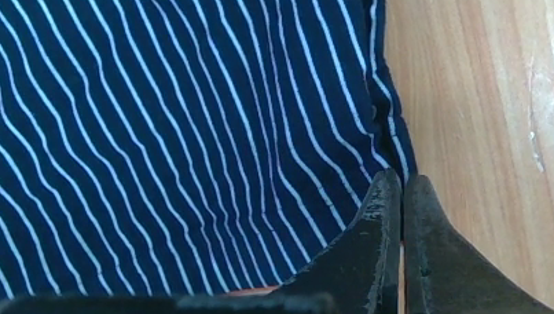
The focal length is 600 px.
Q: Where along the depth axis is the surface at (338, 200), counting from the camera? I need it in centimeters. Leave out the unit.
A: 18.5
Q: Answer this for the image: the surface at (414, 236) closer to the camera than the surface at (538, 194)?
A: Yes
Q: how far away is the surface at (70, 134) from the camera in this shot
I need it in centimeters. Leave out the unit.
A: 20.2
Q: Depth estimate for the surface at (406, 189), please. I need it in centimeters. Leave out the unit.
A: 13.0
Q: What's the depth of the surface at (539, 15) in this frame? I need it in centimeters. Leave out the unit.
A: 15.6
Q: What distance separates the surface at (391, 134) from the camera? I need it in centimeters. Leave out the unit.
A: 17.4
